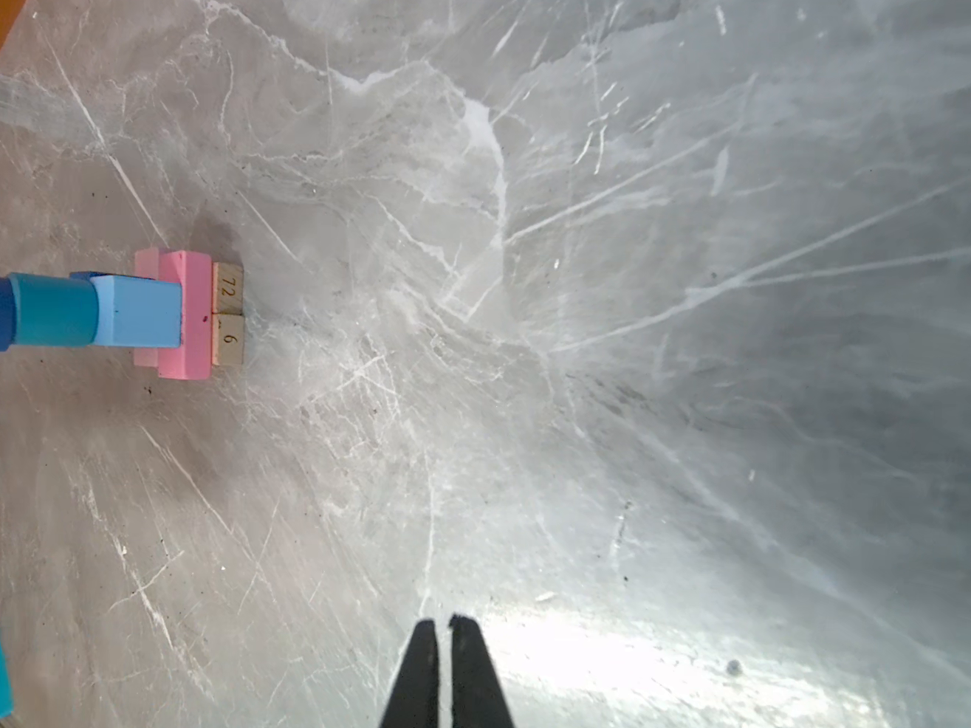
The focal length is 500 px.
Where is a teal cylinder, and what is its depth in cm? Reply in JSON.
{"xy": [58, 314], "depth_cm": 21.9}
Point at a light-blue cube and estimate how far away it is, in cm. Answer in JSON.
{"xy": [137, 305], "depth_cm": 23.1}
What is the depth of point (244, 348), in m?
0.266
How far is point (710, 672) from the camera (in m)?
0.132
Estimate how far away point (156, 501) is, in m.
0.328
